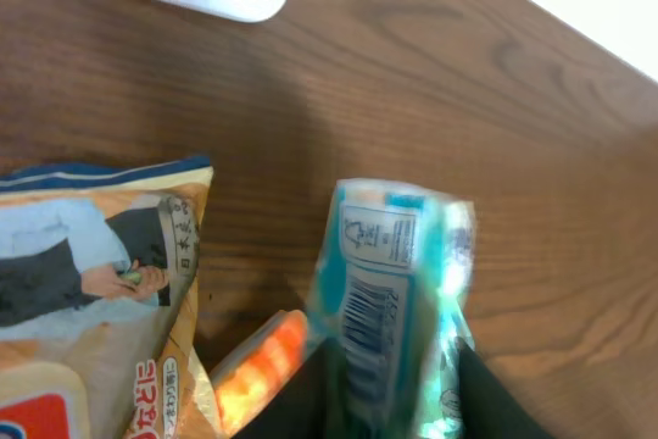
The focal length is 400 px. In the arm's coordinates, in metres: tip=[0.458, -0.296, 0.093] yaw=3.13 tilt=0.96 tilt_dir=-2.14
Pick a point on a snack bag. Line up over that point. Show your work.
Snack bag: at (101, 378)
Spot straight below the gripper: (383, 359)
Gap right in the image ≈ -0.054 m
Gap up in the image ≈ -0.006 m
Image right, in the arm's axes = (cos(yaw), sin(yaw)) = (cos(3.13), sin(3.13)) = (-1.000, 0.012)
Image up, in the arm's axes = (-sin(yaw), cos(yaw)) = (-0.012, -1.000)
Move = gap right × image right + gap up × image up = -0.054 × (-1.000, 0.012) + (-0.006) × (-0.012, -1.000) = (0.054, 0.005) m
Goal = tip + move = (0.458, -0.296) + (0.054, 0.005) = (0.512, -0.291) m
Length of the move = √(0.054² + 0.005²) = 0.054 m
Already lined up (within 0.02 m)? 0.054 ≥ 0.02, so no
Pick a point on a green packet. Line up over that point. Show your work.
Green packet: at (386, 299)
Spot straight below the gripper: (383, 359)
Gap right in the image ≈ -0.010 m
Gap up in the image ≈ 0.012 m
Image right, in the arm's axes = (cos(yaw), sin(yaw)) = (cos(3.13), sin(3.13)) = (-1.000, 0.012)
Image up, in the arm's axes = (-sin(yaw), cos(yaw)) = (-0.012, -1.000)
Move = gap right × image right + gap up × image up = -0.010 × (-1.000, 0.012) + 0.012 × (-0.012, -1.000) = (0.010, -0.012) m
Goal = tip + move = (0.458, -0.296) + (0.010, -0.012) = (0.468, -0.308) m
Length of the move = √(0.010² + (-0.012)²) = 0.016 m
Already lined up (within 0.02 m)? 0.016 < 0.02, so yes
